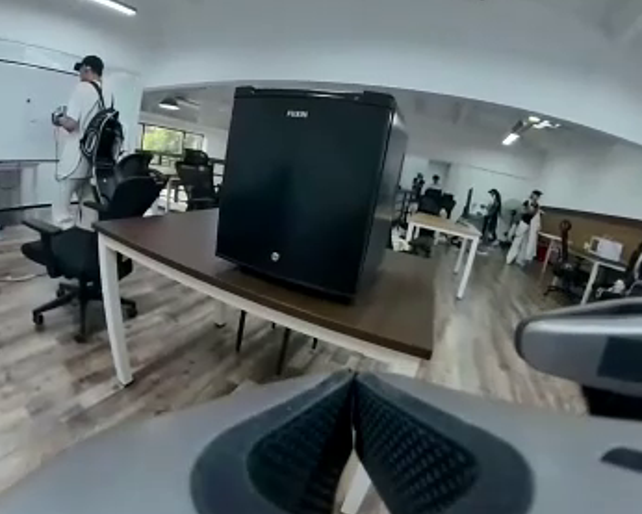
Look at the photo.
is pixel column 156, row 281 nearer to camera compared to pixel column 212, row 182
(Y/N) Y
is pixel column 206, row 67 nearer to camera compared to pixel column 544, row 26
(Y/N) N
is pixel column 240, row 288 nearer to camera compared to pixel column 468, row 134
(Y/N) Y
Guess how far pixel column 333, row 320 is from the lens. about 0.62 m
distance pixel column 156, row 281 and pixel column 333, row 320 about 2.22 m
